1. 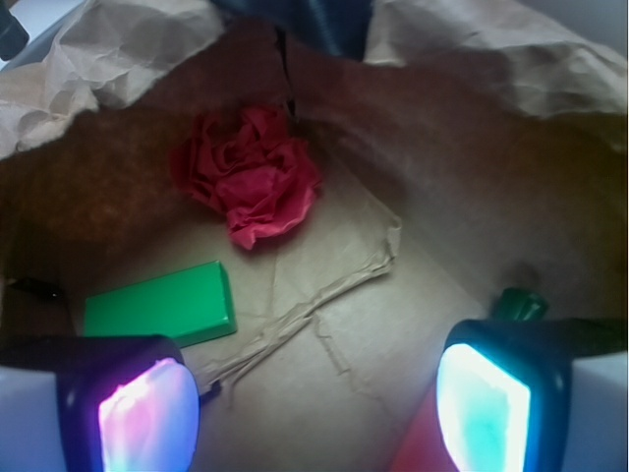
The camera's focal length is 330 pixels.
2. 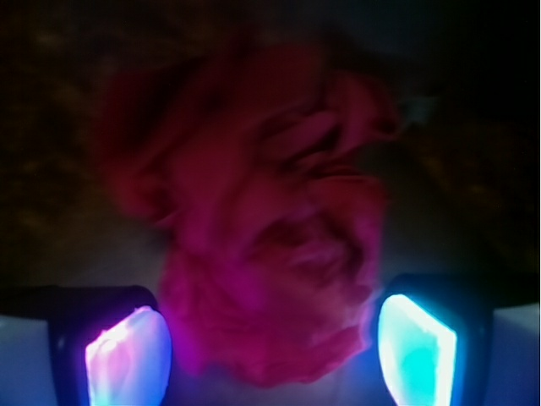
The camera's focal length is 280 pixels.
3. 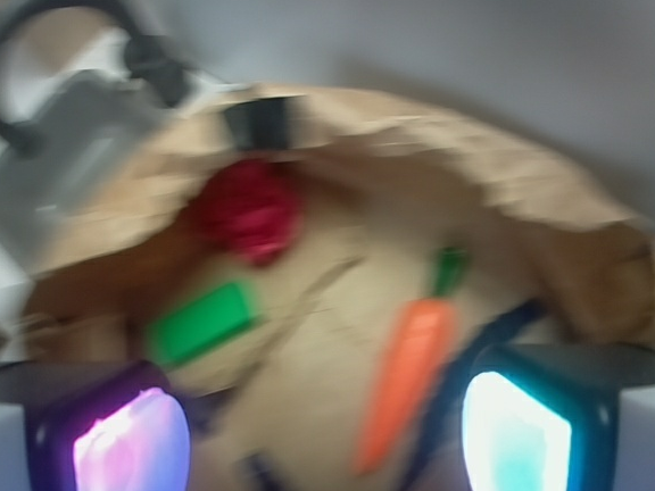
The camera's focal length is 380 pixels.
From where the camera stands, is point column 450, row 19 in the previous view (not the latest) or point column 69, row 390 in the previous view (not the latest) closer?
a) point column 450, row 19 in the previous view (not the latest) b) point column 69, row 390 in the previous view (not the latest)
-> b)
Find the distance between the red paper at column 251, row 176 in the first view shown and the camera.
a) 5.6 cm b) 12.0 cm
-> b)
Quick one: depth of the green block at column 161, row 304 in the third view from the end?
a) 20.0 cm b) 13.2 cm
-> b)
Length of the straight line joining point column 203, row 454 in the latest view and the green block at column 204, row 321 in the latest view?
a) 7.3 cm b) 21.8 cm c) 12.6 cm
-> a)
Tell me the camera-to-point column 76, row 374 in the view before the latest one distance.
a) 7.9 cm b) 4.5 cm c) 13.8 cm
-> b)
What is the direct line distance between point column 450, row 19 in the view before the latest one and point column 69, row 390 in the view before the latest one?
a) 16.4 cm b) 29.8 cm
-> a)
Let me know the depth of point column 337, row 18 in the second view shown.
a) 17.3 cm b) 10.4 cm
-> b)
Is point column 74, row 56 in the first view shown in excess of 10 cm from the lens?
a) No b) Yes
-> a)
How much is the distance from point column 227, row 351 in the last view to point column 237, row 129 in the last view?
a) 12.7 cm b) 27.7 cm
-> a)
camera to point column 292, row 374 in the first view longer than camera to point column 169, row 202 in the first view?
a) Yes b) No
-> b)
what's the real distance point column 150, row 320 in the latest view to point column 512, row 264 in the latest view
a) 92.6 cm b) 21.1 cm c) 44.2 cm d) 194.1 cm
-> b)
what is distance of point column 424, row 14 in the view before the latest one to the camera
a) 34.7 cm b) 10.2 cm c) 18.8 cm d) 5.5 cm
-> b)
